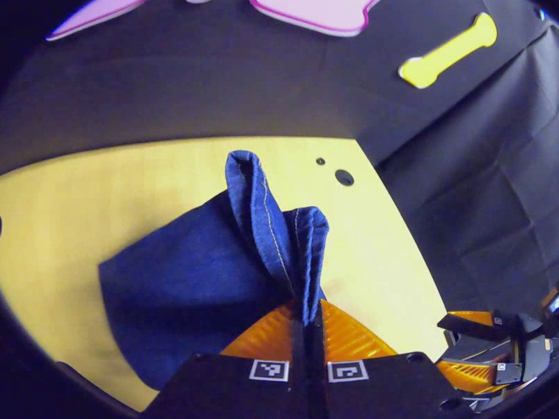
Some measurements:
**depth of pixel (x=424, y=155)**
641 mm

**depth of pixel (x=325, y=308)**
116 mm

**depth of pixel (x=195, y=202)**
361 mm

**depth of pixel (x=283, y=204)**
429 mm

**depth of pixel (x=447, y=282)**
699 mm

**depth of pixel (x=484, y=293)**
557 mm

